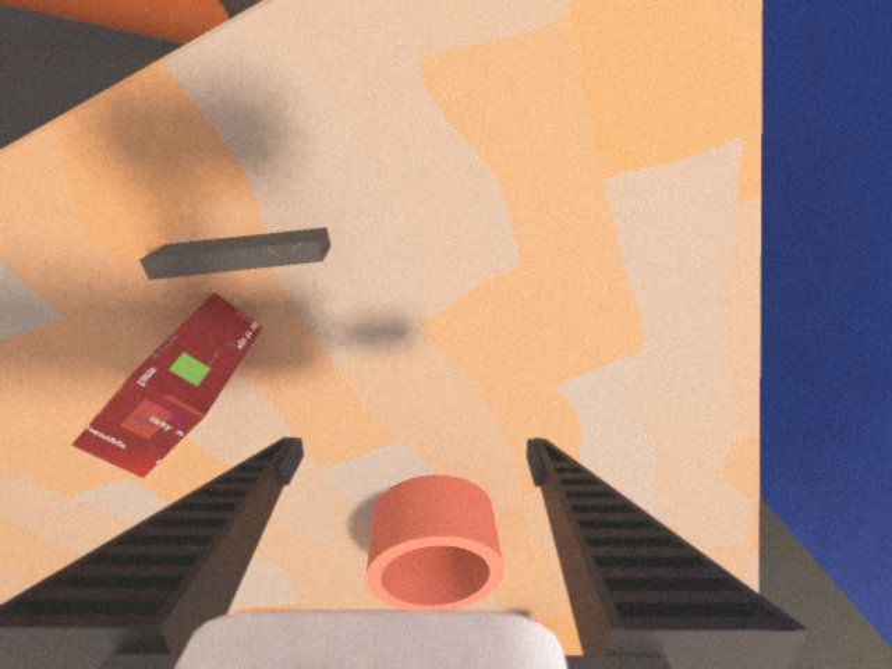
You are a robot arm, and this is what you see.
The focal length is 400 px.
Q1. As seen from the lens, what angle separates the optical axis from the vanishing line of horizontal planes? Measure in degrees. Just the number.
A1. 59

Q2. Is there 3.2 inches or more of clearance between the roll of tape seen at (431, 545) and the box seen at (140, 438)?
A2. yes

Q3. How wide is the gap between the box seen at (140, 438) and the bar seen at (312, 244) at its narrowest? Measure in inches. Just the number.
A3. 0.7

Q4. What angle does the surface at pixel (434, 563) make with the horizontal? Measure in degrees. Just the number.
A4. 90

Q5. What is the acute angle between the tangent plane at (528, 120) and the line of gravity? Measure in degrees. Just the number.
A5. 90

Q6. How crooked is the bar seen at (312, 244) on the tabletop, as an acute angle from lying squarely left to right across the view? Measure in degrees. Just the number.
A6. 5

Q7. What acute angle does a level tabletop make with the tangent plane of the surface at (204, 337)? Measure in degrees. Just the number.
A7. 90

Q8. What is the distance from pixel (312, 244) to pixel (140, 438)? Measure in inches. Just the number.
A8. 4.2

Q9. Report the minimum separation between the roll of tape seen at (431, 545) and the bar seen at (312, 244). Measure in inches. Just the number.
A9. 7.1

